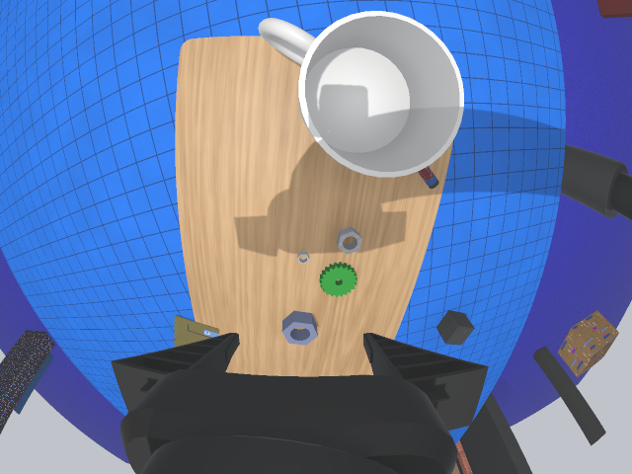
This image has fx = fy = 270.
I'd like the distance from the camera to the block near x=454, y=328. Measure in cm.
26.6 cm
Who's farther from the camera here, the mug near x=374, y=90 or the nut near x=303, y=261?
The nut
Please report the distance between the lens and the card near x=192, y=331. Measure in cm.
27.3 cm
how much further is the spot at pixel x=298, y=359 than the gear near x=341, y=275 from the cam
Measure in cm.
6.0 cm
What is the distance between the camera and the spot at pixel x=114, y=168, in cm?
19.1 cm
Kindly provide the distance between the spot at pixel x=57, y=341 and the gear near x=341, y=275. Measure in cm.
50.2 cm
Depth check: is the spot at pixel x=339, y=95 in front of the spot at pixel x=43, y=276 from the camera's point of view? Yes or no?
Yes
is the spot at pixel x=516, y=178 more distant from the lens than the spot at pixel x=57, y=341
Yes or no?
No
